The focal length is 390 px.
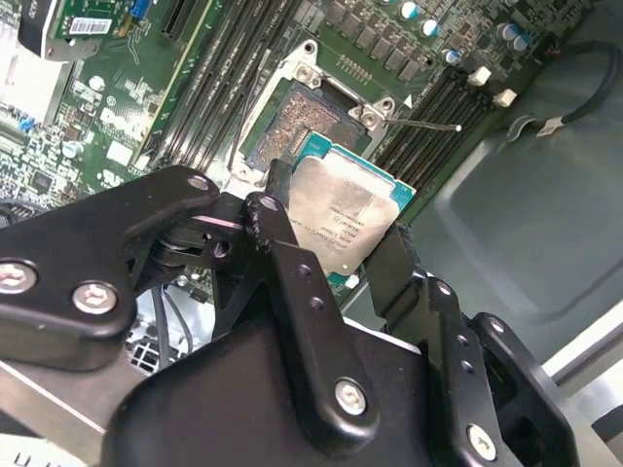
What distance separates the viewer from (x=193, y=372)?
0.197ft

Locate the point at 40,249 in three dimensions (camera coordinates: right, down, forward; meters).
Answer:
(-0.044, 0.003, 0.062)

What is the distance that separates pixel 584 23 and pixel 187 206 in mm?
242

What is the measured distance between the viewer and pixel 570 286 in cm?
14.6

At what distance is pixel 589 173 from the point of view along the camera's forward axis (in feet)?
0.542

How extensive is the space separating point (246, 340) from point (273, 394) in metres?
0.011

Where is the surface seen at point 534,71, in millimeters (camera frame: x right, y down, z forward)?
(133, -95, 226)

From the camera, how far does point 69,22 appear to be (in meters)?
0.153

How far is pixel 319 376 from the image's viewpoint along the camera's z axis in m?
0.062

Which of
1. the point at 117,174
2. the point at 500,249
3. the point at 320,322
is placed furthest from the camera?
the point at 117,174

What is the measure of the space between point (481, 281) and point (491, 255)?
15 mm

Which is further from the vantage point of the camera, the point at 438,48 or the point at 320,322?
the point at 438,48

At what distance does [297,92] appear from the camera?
22.5 cm

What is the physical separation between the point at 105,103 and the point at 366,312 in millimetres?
214

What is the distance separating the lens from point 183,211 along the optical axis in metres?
0.093

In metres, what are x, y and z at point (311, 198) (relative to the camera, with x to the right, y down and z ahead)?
(0.000, -0.012, 0.142)

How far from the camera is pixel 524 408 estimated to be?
95 millimetres

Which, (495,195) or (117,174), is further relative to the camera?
(117,174)

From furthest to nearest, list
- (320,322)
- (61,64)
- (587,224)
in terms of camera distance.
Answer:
1. (61,64)
2. (587,224)
3. (320,322)

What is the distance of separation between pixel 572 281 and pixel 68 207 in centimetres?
16.6

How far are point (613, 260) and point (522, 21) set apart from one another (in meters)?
0.150

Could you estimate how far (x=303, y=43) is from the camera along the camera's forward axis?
0.216 metres

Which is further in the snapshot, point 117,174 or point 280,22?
point 117,174
